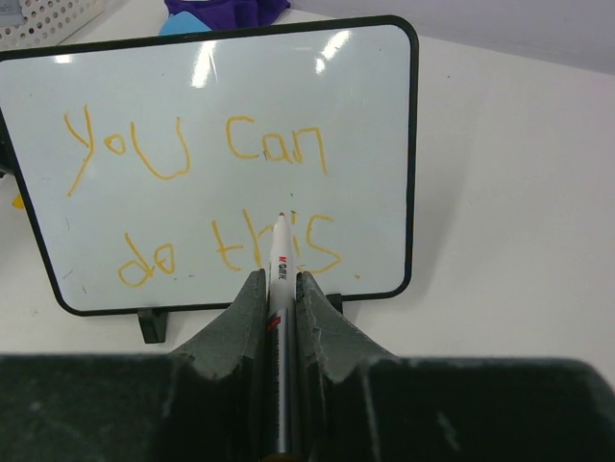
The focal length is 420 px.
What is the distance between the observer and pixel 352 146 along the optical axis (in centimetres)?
30.0

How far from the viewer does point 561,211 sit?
435 mm

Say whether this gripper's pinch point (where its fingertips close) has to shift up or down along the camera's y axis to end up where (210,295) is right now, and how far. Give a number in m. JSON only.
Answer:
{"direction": "down", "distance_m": 0.036}

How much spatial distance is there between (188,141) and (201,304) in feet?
0.444

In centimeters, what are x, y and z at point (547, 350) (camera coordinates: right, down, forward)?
(20.0, 10.0, 35.6)

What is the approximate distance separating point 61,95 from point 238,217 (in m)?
0.151

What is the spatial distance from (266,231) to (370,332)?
5.10 inches

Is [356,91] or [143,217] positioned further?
[143,217]

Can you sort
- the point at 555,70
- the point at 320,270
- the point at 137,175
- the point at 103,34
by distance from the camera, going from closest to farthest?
the point at 137,175, the point at 320,270, the point at 555,70, the point at 103,34

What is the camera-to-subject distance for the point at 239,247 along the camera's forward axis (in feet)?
1.070

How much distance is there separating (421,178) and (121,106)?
30.9 cm

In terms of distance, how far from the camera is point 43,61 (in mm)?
273

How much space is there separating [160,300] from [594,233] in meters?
0.416

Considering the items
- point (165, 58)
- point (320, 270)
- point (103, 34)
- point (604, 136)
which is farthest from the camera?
point (103, 34)

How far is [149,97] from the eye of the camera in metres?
0.284

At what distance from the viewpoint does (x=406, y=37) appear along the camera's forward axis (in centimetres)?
27.4

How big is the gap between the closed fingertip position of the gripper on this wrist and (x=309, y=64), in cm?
18.4

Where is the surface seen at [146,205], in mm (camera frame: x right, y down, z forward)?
(-124, -20, 313)

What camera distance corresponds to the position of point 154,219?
1.040 ft

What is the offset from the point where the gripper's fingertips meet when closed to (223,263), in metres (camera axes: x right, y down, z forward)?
(-0.059, 0.009, 0.181)

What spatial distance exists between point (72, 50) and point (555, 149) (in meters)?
0.488

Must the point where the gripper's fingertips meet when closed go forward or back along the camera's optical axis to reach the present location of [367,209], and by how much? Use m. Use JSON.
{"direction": "forward", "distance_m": 0.168}

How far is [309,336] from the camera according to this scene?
89mm

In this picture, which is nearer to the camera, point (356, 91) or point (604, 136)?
point (356, 91)

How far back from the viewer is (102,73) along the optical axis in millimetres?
277

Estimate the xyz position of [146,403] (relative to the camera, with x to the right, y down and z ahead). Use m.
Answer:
(-0.013, 0.014, 0.032)
